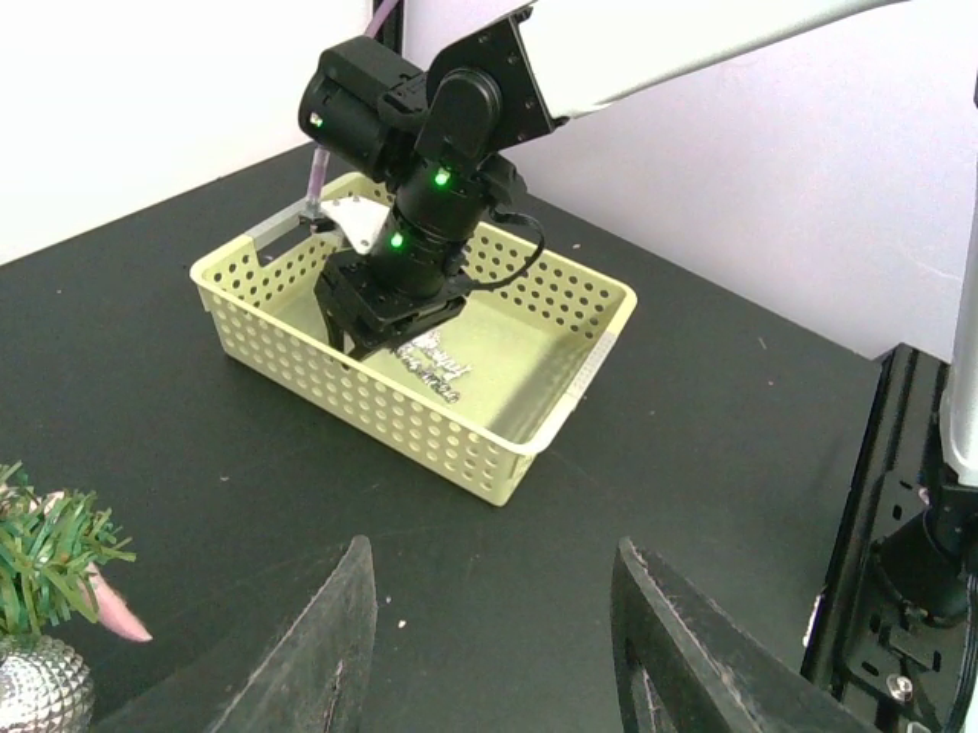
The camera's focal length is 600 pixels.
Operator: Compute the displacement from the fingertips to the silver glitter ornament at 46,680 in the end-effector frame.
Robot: 133 millimetres to the left, 87 millimetres down, 44 millimetres forward
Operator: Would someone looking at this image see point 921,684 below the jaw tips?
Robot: yes
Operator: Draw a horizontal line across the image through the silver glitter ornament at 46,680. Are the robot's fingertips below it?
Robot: no
